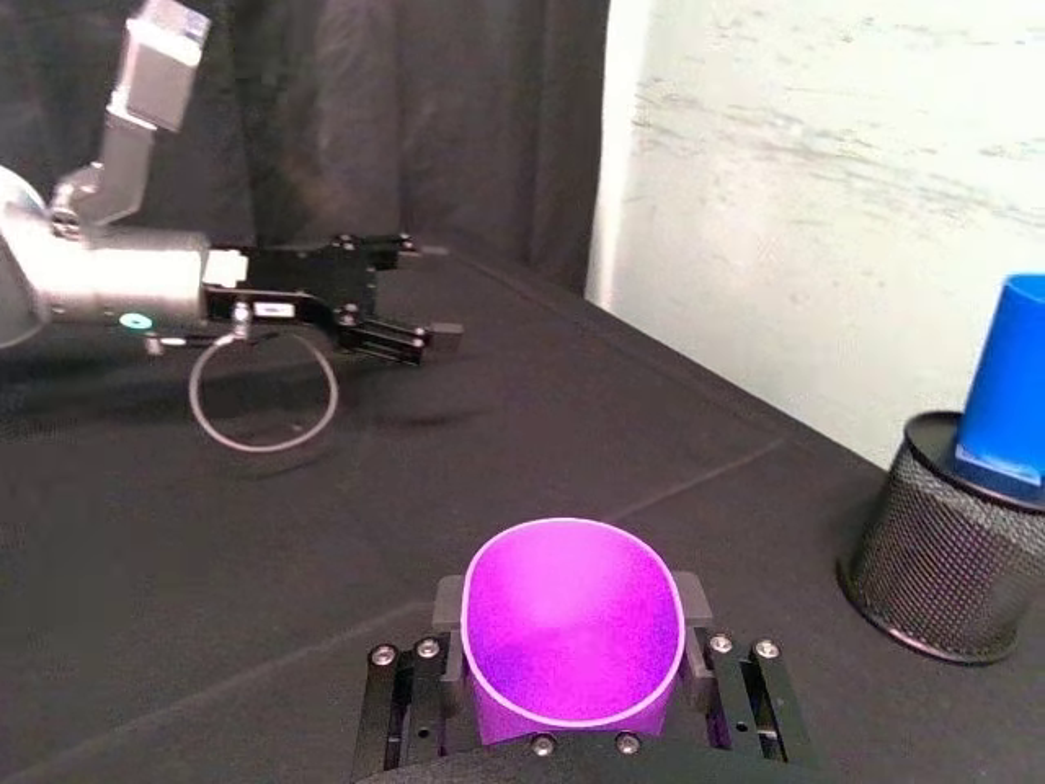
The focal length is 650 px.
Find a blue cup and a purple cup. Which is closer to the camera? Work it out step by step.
Blue cup: at (1003, 420), depth ≈ 29.5 cm
Purple cup: at (572, 611), depth ≈ 17.0 cm
Comparison: 17.0 < 29.5
Closer to the camera: purple cup
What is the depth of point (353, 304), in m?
0.385
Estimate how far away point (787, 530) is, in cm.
39.9
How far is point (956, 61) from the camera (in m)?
0.600
